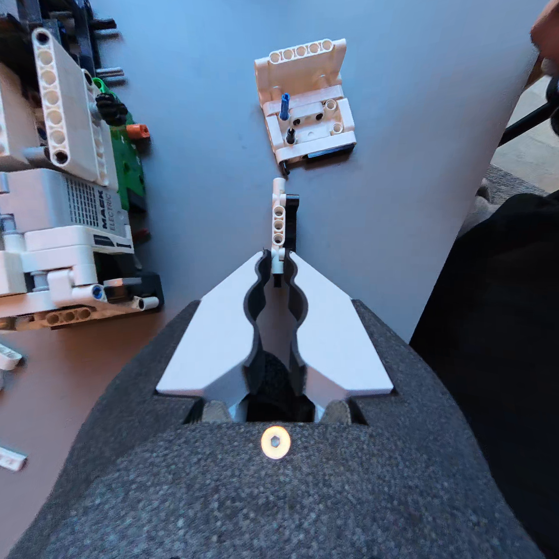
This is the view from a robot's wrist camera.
what is distance between point x=55, y=262 and point x=369, y=379
(Unit: metres) Round it.
Answer: They're about 0.12 metres apart.
what is distance between the white panel sub-assembly near x=305, y=106 and point x=385, y=91
(Unit: metres) Round it.
Answer: They're about 0.06 metres apart.
what is distance between point x=527, y=497 and point x=539, y=180
(Unit: metres) Round it.
Answer: They're about 1.31 metres apart.
what is distance between point x=247, y=383 and point x=471, y=304
(Unit: metres) Round it.
Answer: They're about 0.20 metres apart.
Quick one: depth of the white panel sub-assembly near x=305, y=106 in metres? Round it.
Answer: Somewhere near 0.16 metres.
